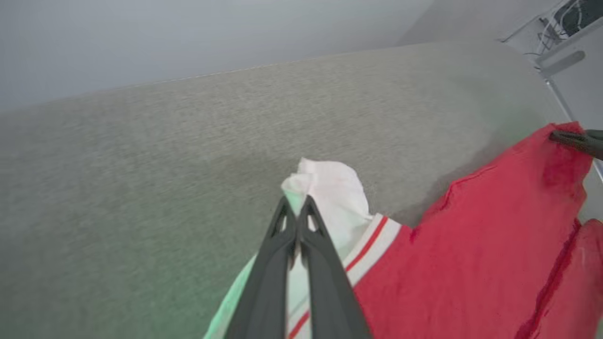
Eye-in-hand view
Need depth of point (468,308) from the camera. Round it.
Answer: 7 in
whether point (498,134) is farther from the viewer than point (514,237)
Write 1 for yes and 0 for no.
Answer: 1
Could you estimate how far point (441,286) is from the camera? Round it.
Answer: 7 in
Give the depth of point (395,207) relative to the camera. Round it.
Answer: 9 in
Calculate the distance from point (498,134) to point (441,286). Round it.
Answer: 10 in
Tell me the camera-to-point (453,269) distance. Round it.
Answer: 8 in
